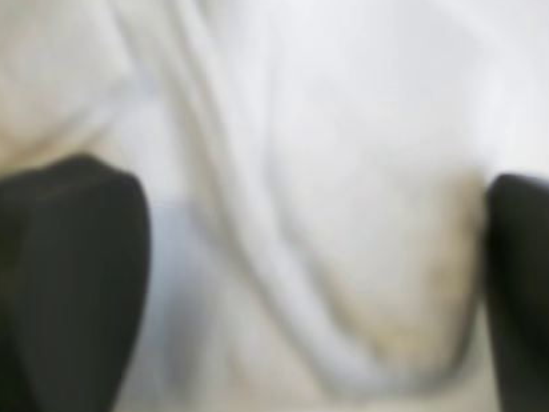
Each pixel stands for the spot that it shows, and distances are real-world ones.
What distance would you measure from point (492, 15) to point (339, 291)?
0.051 meters

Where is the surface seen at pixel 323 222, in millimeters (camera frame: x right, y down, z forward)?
(8, 3, 122)

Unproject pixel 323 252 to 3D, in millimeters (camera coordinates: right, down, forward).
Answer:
(8, 8, 122)

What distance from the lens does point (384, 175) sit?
4.73 inches

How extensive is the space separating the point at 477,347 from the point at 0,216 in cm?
7.7

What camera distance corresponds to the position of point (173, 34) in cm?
12.6

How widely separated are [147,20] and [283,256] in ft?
0.145

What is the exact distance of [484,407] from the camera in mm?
117

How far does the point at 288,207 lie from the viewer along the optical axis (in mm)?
123

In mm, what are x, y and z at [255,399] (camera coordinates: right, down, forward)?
(-3, 34, 127)

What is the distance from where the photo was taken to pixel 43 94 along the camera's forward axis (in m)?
0.124

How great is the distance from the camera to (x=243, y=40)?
125 millimetres

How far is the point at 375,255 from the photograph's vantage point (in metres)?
0.120

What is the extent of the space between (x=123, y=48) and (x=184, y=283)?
41 mm

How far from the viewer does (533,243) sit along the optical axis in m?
0.086

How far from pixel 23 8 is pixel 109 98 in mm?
22

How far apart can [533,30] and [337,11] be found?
3.2 centimetres

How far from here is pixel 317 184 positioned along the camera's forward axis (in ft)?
0.402
